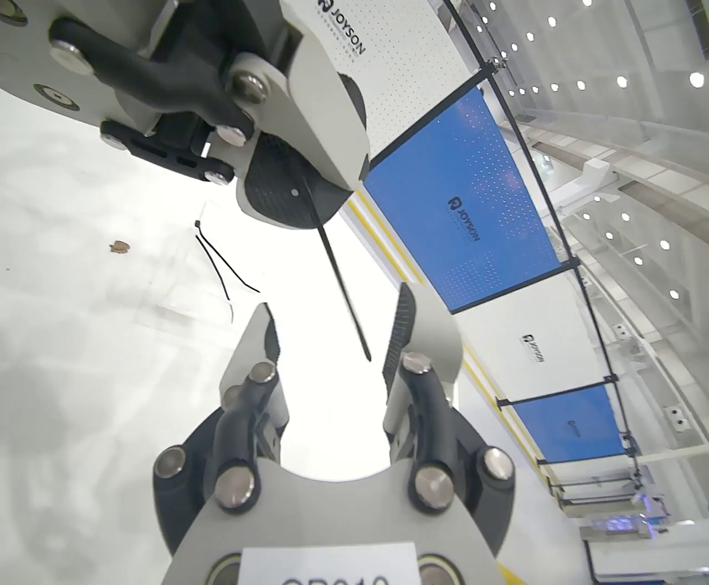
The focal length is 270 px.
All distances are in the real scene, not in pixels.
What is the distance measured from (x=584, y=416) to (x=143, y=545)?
386.8cm

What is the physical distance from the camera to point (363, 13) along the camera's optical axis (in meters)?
1.42

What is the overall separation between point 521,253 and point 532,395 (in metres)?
1.69

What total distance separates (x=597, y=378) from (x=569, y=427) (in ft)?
2.62

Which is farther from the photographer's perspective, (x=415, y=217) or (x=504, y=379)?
(x=504, y=379)

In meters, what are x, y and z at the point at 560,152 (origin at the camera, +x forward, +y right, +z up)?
(4.184, 3.807, 2.396)

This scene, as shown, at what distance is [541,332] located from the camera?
232.0cm

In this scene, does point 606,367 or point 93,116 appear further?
point 606,367

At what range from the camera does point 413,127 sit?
173.5 centimetres

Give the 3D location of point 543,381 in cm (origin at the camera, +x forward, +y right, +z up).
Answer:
(258.4, 208.9, -90.1)

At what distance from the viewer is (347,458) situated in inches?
11.51

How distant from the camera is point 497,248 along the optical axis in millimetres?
2053

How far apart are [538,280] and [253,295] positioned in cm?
250.5

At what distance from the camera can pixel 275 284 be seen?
31.2cm

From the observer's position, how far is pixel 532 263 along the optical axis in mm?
2026

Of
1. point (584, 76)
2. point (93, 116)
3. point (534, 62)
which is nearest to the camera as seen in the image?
point (93, 116)

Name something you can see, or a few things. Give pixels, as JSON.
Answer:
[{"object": "zip tie", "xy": [338, 277]}]

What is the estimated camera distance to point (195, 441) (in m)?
0.07
